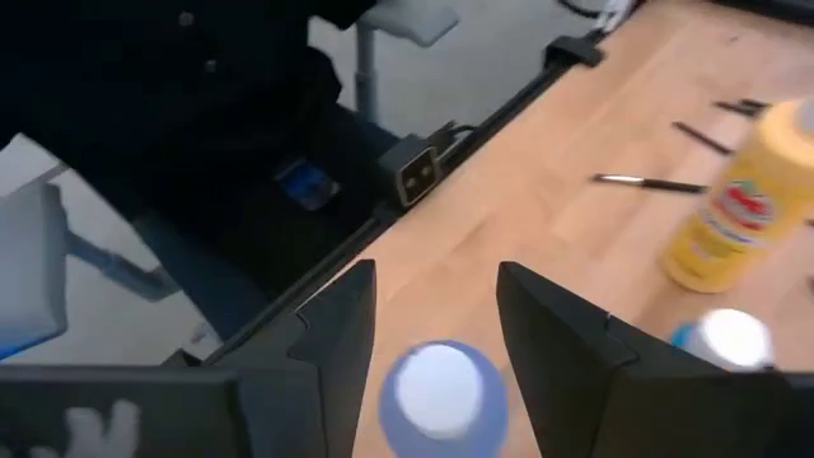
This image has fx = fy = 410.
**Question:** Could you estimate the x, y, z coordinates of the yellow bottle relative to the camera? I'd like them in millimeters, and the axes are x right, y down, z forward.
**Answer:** 188, -12, 218

